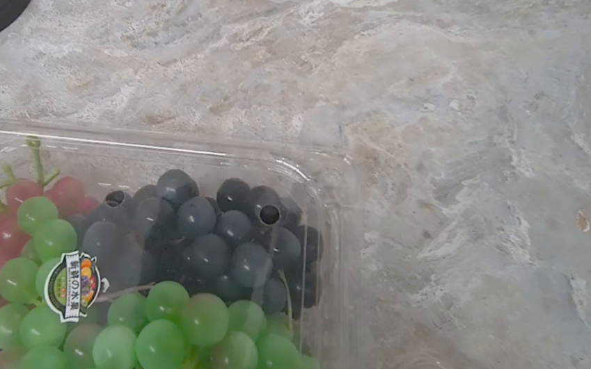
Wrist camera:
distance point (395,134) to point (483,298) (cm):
10.2
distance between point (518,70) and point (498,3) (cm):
5.7
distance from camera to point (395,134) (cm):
31.7
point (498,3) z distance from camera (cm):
37.1
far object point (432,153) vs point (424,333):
point (432,153)
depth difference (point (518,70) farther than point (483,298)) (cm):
6.6
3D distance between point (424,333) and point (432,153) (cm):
10.4
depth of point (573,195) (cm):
31.4
